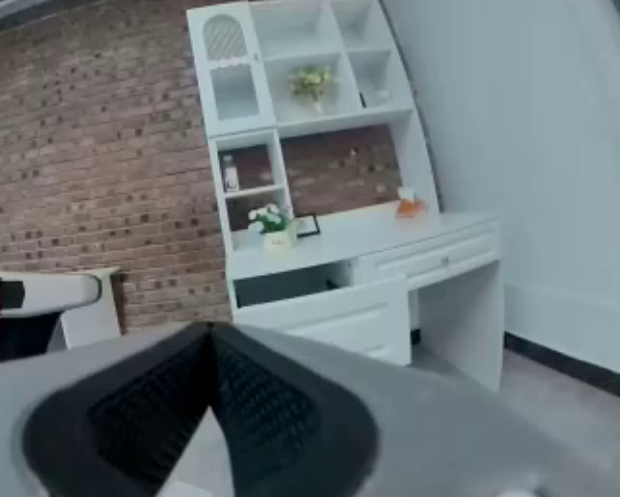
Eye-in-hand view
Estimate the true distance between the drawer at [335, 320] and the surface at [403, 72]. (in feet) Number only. 4.2
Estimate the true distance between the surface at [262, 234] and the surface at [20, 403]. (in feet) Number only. 3.5
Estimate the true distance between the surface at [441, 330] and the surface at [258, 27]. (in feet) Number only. 6.0
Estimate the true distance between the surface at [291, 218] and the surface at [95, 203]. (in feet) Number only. 3.4
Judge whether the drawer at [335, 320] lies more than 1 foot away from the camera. Yes
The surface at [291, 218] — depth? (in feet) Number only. 3.9
